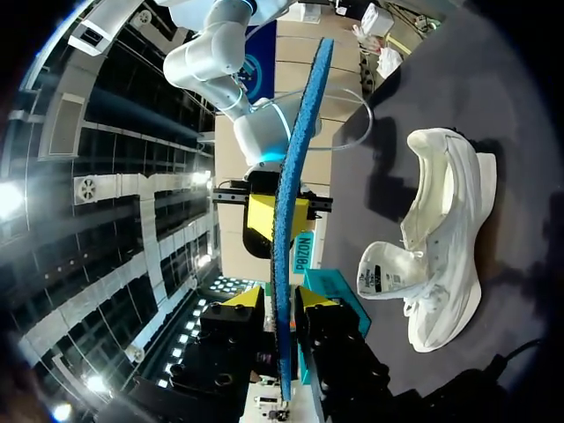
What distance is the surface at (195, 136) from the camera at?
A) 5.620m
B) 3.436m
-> A
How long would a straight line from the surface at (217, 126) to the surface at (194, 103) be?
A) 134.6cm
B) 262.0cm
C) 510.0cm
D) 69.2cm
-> C
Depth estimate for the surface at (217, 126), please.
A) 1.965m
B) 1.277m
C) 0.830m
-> A
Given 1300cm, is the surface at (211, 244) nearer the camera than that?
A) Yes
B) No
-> A
